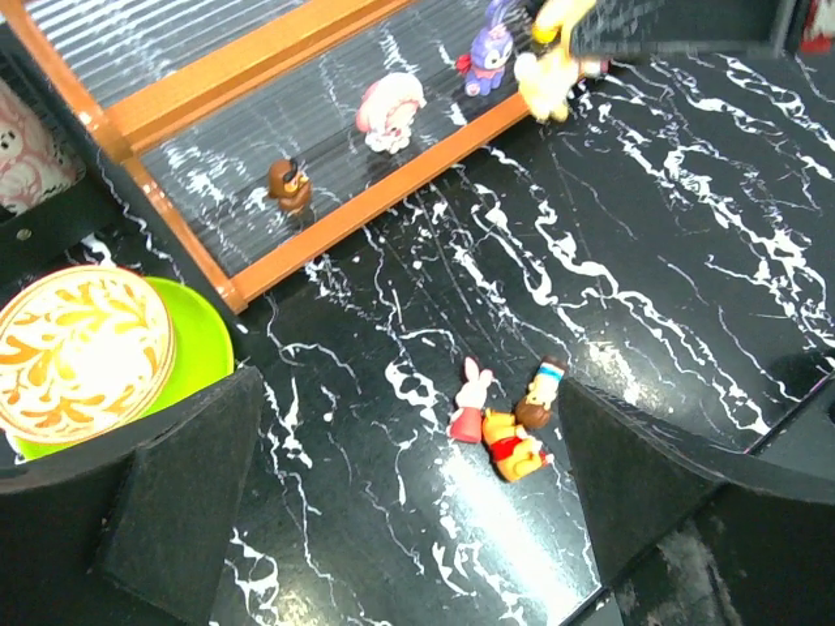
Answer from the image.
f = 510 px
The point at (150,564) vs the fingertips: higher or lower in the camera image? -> lower
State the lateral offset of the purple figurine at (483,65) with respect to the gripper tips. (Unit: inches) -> right: 2.0 in
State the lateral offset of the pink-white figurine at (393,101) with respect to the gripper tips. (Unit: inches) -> left: 0.7 in
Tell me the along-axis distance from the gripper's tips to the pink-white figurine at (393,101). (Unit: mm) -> 279 mm
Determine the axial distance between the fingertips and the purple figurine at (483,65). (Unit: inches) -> 13.4 in
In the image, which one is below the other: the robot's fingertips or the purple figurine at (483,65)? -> the robot's fingertips
